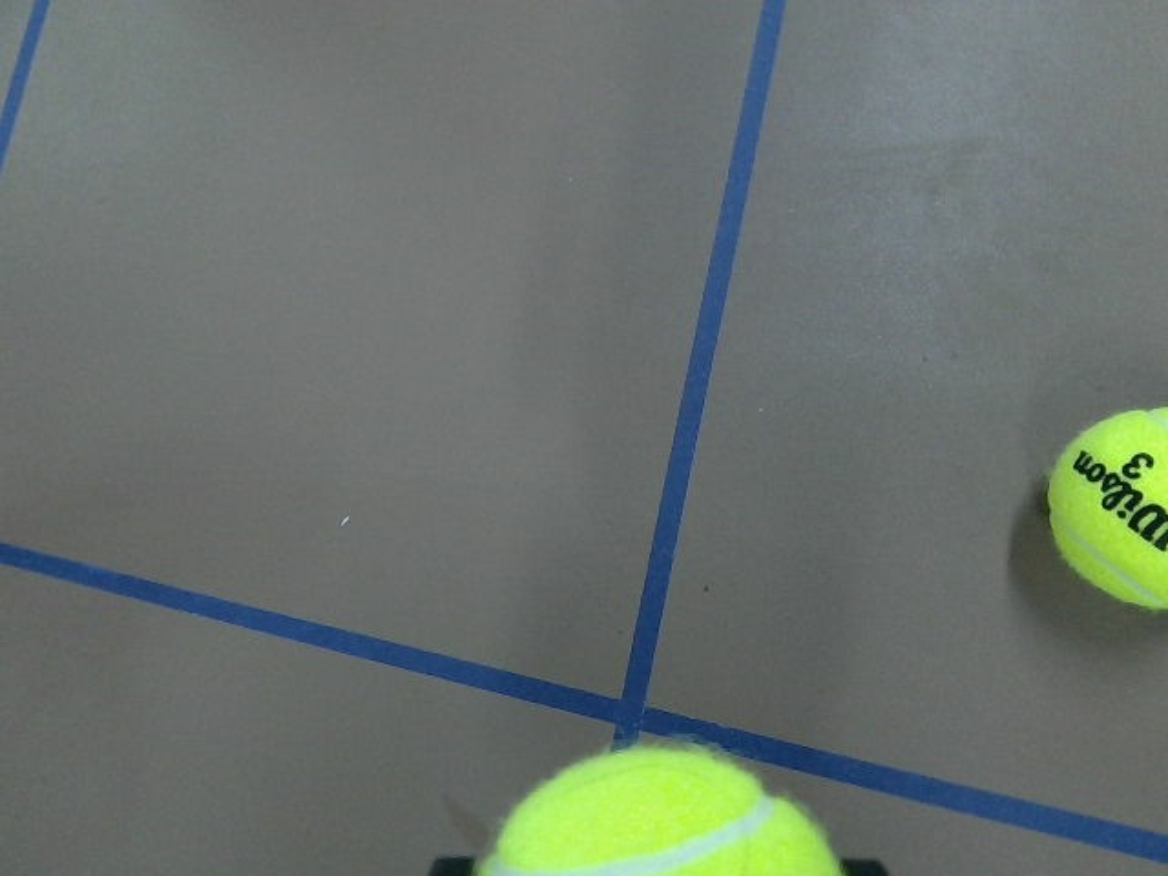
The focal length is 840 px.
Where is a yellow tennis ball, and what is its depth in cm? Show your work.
Location: (1108, 479)
Endpoints: (1107, 420), (1107, 592)
Apparent size = 592 − 420 = 172 px
Real size ≈ 5.9 cm
Depth = focal length × real size / apparent size = 840 × 5.9 / 172 = 28.8 cm
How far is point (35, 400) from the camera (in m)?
0.43
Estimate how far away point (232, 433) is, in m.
0.41
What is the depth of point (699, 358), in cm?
36.6
